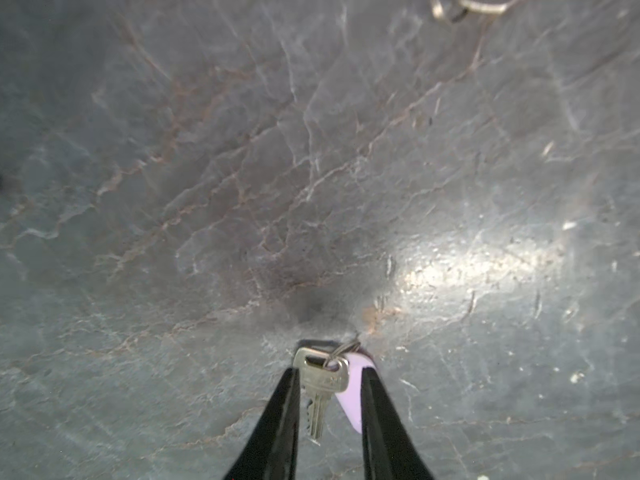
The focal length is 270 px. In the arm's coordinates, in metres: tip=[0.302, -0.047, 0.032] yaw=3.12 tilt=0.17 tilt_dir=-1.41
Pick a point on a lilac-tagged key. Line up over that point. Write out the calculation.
Lilac-tagged key: pixel (320, 382)
Spot straight below the gripper: (327, 343)
Offset right in the image ≈ -0.004 m
Offset up in the image ≈ -0.019 m
Image right, in the arm's axes = (cos(yaw), sin(yaw)) = (cos(3.12), sin(3.12)) = (-1.000, 0.022)
Image up, in the arm's axes = (-sin(yaw), cos(yaw)) = (-0.022, -1.000)
Move = offset right × image right + offset up × image up = -0.004 × (-1.000, 0.022) + (-0.019) × (-0.022, -1.000) = (0.004, 0.019) m
New position = tip + move = (0.302, -0.047) + (0.004, 0.019) = (0.306, -0.028) m
Distance to move = √(0.004² + 0.019²) = 0.019 m
Lined up before moving (within 0.02 m)? 0.019 < 0.02, so yes
